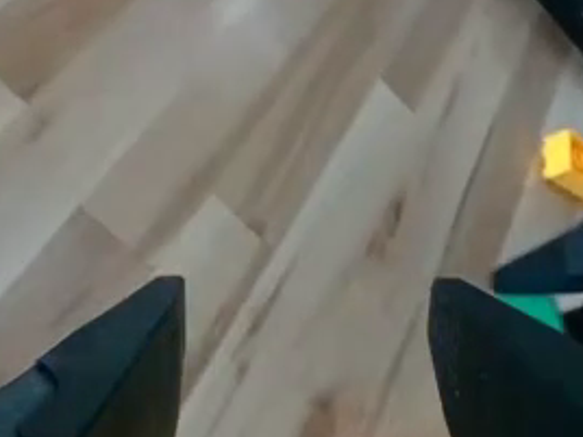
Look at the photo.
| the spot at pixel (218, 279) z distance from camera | 13 inches |
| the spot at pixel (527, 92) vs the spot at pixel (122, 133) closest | the spot at pixel (122, 133) |
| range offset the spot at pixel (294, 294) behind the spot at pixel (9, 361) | 3 inches |
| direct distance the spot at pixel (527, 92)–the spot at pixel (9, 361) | 16 inches |
